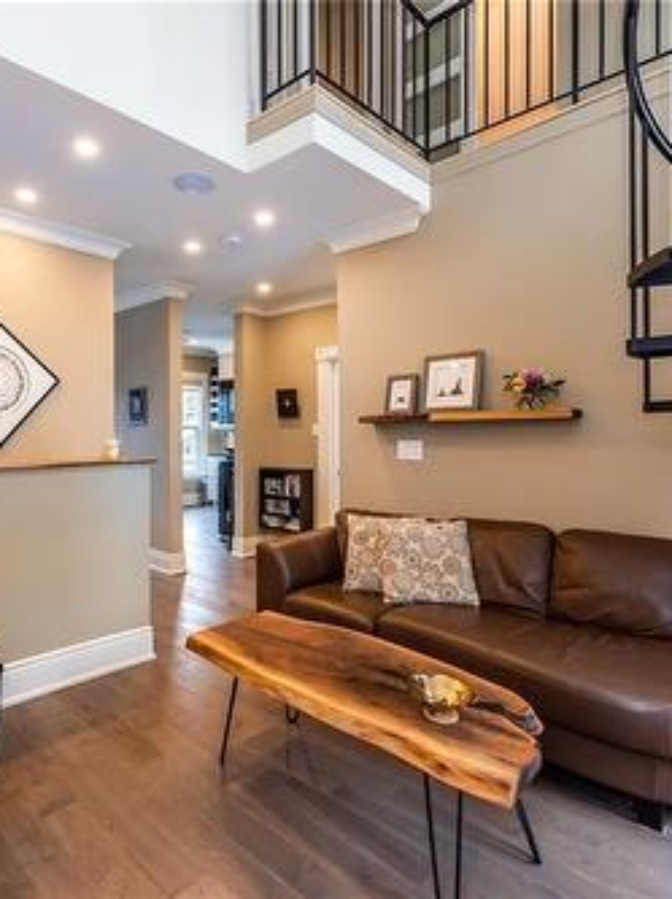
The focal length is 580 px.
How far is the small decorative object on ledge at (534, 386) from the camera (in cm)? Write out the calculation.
Edge pixels: (503, 385), (565, 385)
Actual size ≈ 32.8 cm
Size in the image = 565 - 503 = 62 px
Depth = focal length × actual size / size in the image = 580 × 32.8 / 62 = 306.8 cm
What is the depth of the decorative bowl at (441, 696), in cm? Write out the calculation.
Edge pixels: (414, 693), (472, 693)
Actual size ≈ 16.8 cm
Size in the image = 472 - 414 = 58 px
Depth = focal length × actual size / size in the image = 580 × 16.8 / 58 = 168.0 cm
